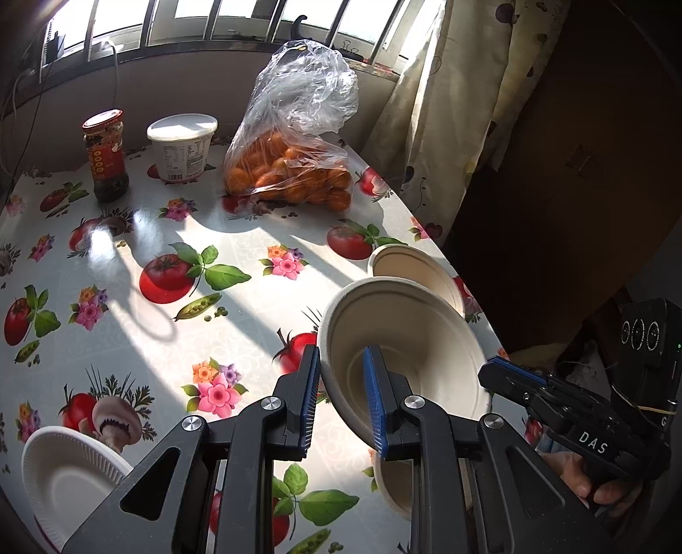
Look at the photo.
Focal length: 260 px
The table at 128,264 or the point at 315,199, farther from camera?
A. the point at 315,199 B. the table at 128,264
A
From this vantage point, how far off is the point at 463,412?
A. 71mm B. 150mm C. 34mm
B
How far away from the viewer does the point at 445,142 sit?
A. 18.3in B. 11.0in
A
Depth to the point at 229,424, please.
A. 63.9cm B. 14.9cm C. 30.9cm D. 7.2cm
D
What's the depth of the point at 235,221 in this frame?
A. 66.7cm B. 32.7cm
B
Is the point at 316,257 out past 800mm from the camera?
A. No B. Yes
A
